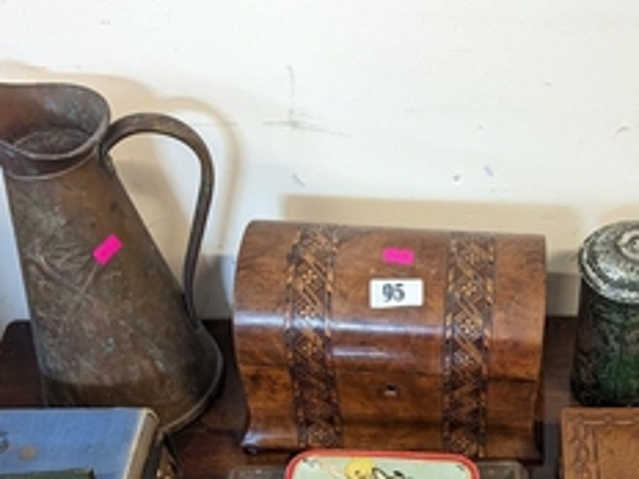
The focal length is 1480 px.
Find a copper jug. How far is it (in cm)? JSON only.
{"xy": [89, 246], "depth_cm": 111.0}
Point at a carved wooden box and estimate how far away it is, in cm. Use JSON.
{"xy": [392, 339], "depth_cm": 112.0}
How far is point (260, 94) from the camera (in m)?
1.175
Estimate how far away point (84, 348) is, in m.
1.162
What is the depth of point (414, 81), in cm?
116.7
